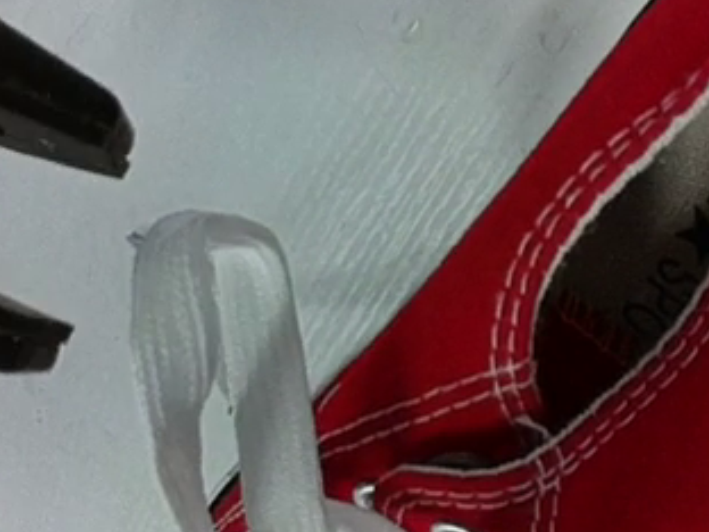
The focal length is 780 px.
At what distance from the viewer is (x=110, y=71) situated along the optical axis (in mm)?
211

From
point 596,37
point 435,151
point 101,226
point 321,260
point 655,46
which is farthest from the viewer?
point 101,226

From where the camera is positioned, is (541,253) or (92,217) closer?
(541,253)

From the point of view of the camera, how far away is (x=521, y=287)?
9.2cm

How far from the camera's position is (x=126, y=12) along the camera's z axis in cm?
20.4

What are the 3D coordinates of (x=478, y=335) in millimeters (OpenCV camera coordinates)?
(15, 9, 97)

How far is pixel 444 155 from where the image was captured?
0.163 m

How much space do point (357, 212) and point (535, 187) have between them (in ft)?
0.279

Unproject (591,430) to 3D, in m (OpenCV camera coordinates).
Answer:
(0.030, 0.021, 0.096)

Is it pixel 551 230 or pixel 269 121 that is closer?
pixel 551 230

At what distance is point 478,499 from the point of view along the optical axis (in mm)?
96

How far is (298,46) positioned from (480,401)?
107 mm

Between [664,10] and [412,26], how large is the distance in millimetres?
74

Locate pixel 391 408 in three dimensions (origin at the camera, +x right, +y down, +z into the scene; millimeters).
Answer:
(5, 20, 109)

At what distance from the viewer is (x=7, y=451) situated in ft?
0.917

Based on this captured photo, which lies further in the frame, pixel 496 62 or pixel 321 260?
pixel 321 260

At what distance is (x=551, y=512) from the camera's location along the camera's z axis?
9.8 cm

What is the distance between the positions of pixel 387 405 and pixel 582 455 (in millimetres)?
29

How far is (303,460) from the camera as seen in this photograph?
10.6cm

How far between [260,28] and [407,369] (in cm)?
10.6

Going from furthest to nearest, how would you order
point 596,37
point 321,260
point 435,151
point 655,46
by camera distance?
point 321,260 > point 435,151 > point 596,37 > point 655,46

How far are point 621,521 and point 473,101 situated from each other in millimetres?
91

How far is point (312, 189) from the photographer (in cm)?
18.1
